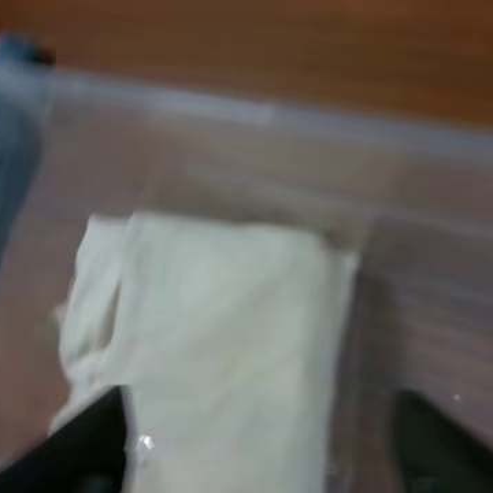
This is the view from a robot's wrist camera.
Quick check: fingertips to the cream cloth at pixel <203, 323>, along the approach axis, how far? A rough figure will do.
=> Approx. 9 cm.
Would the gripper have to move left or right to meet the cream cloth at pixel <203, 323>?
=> Left, as far as I can tell.
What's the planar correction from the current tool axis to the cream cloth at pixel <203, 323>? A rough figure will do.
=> It's 3 cm to the left and 4 cm down in the gripper's frame.
